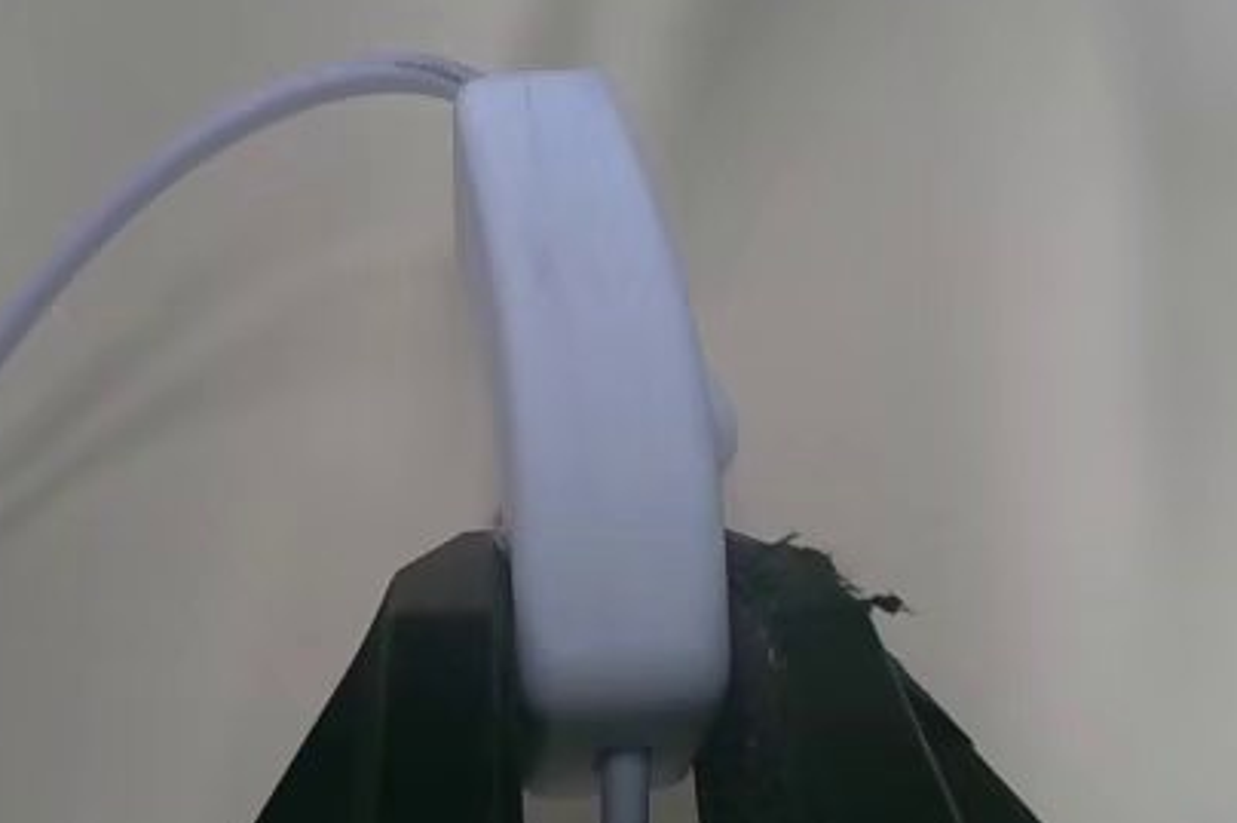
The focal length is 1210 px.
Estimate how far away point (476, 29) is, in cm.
19.7
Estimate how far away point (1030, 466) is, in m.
0.135
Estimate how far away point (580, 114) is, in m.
0.095
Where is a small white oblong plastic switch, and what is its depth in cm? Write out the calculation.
Position in the image: (610, 435)
Edge pixels: (502, 439), (724, 410)
Span in the image = √((724 - 502)² + (439 - 410)²) = 224 px
True span ≈ 1.5 cm
Depth = focal length · true span / span in the image = 1210 · 1.5 / 224 = 8.1 cm
